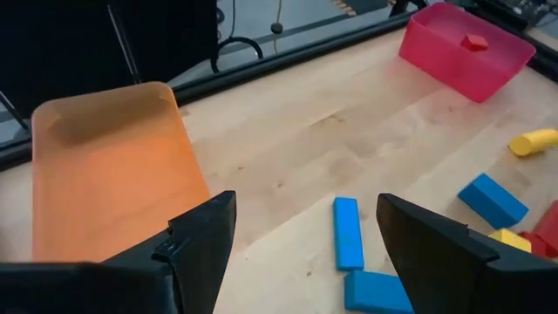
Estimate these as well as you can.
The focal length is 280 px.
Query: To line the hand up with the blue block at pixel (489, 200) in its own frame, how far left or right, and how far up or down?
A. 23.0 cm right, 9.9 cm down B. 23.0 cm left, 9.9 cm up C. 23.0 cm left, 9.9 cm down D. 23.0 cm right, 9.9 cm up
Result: A
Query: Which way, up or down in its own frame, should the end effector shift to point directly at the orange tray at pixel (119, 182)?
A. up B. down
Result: B
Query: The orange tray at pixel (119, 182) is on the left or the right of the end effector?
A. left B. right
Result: A
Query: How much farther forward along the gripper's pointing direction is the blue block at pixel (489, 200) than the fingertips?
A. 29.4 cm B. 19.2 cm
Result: B
